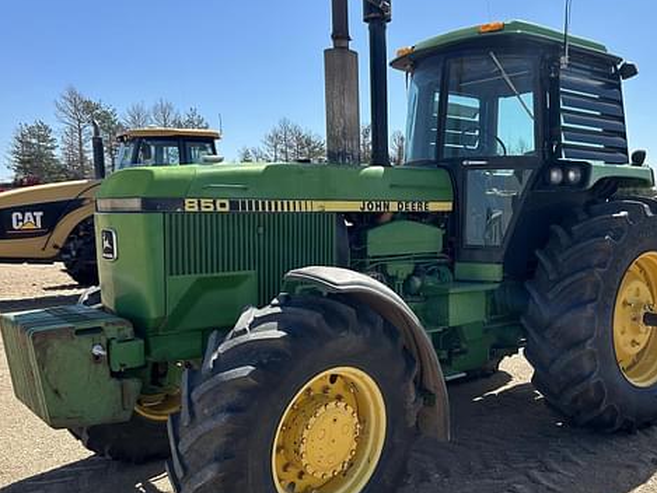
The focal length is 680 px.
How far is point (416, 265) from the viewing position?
14.3 ft

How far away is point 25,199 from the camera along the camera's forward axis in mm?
10137

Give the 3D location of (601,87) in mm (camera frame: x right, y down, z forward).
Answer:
(2019, -1176, 4924)

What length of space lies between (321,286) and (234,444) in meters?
0.79

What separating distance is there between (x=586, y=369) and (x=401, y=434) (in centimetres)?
142

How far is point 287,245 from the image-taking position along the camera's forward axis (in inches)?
149

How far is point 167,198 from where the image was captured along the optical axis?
338 centimetres

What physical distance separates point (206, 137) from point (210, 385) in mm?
8881

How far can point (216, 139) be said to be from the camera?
443 inches

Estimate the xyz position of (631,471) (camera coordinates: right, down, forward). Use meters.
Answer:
(1.71, 1.27, 3.73)

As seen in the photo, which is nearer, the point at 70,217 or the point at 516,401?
the point at 516,401

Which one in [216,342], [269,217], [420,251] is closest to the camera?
[216,342]

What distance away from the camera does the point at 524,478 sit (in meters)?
3.67

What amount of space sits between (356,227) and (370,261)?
0.74 ft

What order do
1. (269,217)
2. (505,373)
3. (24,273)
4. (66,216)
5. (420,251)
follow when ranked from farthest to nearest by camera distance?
(24,273), (66,216), (505,373), (420,251), (269,217)

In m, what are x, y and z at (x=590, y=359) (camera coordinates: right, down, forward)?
(1.55, 0.67, 3.92)

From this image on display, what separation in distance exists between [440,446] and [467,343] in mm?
706

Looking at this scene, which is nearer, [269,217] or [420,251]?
[269,217]

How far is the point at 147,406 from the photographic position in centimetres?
413

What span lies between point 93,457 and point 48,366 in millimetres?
1410

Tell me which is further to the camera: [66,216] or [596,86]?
[66,216]

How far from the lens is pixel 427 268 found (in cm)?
441

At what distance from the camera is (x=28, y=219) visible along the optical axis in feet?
33.3
